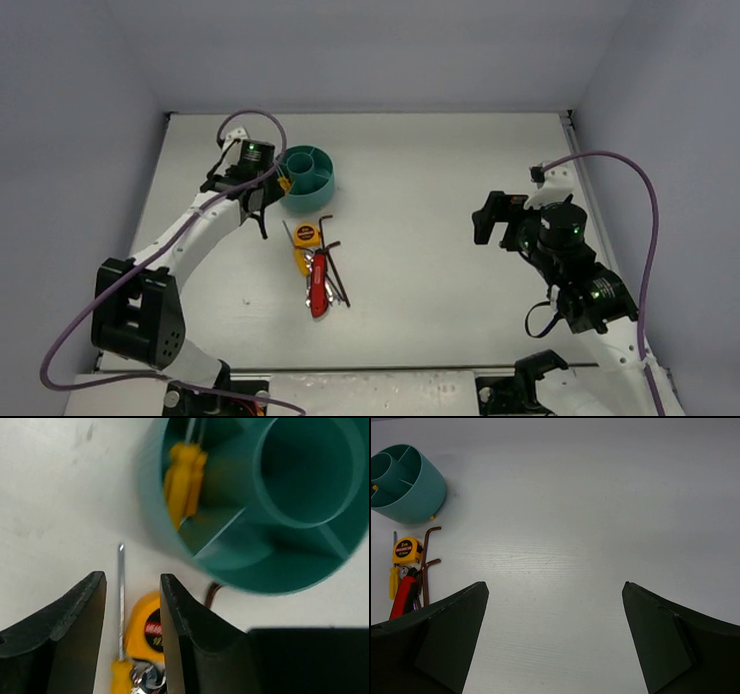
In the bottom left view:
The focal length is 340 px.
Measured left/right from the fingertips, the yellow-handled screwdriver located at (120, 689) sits 0.014 meters to the left.
